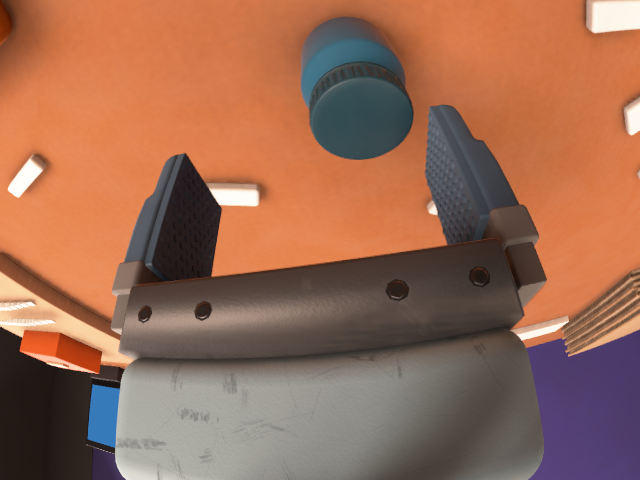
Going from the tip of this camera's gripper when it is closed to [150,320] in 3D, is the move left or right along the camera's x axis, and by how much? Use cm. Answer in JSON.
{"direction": "left", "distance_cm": 3.8}

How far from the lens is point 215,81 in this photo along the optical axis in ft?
0.528

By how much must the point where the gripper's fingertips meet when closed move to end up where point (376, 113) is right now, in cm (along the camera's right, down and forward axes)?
(2.5, -1.5, -1.4)

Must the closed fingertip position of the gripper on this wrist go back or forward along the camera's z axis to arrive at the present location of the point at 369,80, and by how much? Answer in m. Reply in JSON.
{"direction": "back", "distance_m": 0.026}

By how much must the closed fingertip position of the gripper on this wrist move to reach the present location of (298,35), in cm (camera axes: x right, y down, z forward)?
(-0.7, -7.3, 1.5)

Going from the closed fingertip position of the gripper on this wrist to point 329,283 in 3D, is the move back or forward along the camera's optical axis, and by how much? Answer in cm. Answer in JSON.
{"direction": "back", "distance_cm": 6.0}

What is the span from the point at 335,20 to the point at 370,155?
7.1 centimetres

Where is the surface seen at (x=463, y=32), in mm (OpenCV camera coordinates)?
(78, -113, 137)

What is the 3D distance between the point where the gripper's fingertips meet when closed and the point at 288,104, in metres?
0.072

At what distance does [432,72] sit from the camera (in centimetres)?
16.0

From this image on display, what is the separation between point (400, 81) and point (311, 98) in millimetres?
36

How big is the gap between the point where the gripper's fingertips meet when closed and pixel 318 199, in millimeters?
126

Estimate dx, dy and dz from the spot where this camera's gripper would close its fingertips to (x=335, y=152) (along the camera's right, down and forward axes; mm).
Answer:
(10, -4, 2)

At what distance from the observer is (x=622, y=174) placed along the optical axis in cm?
22.3

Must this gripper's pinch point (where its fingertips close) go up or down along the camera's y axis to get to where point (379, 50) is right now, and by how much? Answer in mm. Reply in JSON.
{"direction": "up", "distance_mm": 45}

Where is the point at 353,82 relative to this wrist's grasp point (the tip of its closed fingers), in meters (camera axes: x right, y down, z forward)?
(0.015, -0.022, -0.025)

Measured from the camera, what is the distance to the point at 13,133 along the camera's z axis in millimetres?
159

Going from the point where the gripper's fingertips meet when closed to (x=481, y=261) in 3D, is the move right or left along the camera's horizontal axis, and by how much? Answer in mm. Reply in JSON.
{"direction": "right", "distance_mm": 38}

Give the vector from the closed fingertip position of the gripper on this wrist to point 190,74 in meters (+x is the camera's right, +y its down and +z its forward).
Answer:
(-0.070, -0.061, 0.028)

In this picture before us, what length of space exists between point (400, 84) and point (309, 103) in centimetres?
3.7
